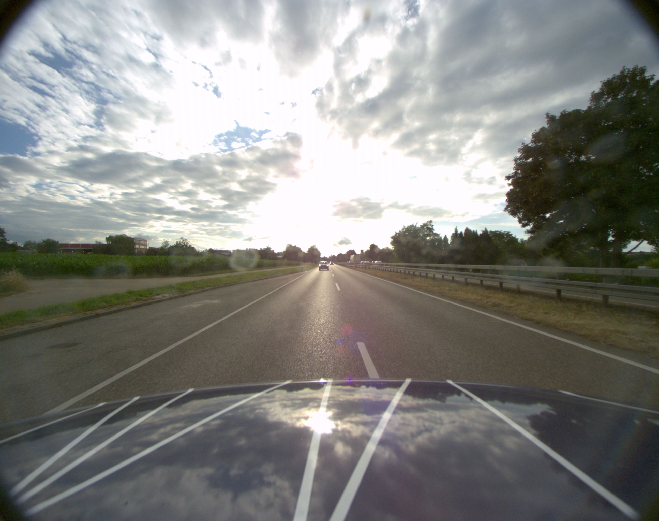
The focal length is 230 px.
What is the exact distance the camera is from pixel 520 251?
7464 centimetres

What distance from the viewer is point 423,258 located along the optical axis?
49619 mm

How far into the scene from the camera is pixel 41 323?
581 centimetres

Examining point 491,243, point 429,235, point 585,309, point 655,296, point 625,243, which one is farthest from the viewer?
point 429,235

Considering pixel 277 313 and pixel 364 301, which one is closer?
pixel 277 313

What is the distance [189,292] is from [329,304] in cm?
781

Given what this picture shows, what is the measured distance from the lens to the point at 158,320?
6.98 metres

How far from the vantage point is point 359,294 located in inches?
436

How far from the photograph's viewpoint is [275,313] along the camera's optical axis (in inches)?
300

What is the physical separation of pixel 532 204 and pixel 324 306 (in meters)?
19.7

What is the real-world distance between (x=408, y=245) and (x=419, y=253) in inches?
114

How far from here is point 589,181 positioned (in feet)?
46.2

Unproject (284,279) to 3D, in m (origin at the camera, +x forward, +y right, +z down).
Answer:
(21.43, -4.28, 1.55)

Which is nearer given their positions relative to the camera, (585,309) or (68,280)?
(585,309)

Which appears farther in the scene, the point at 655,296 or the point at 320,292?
the point at 320,292

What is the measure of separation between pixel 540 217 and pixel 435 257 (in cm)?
2674

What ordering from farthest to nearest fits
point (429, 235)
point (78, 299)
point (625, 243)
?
point (429, 235) > point (625, 243) > point (78, 299)

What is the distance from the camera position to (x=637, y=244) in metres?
16.1

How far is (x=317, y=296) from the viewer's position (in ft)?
36.2

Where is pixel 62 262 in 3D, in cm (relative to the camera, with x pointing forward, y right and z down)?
(1740, -2014, 0)

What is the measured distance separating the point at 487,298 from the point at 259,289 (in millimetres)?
11541

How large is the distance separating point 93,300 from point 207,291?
15.2 ft

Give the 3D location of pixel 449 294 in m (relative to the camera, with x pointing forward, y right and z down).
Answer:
(10.04, 5.16, 1.36)
